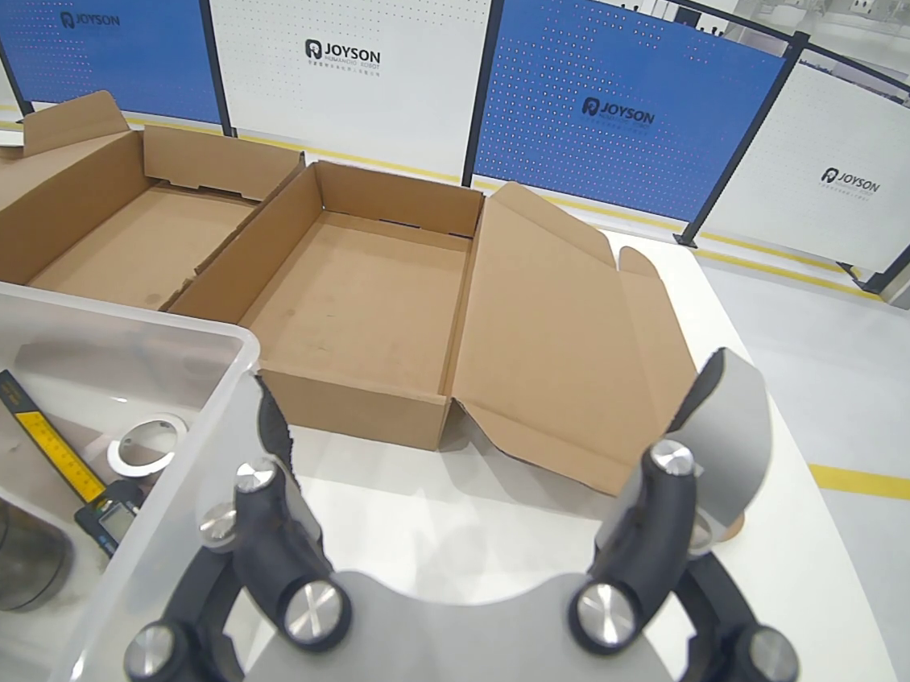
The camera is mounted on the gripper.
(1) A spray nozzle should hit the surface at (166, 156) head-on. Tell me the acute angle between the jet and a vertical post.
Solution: 66°
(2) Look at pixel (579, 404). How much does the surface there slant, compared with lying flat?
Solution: 20°
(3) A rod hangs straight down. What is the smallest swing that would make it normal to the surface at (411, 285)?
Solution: 1°
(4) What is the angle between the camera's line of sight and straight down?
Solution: 45°
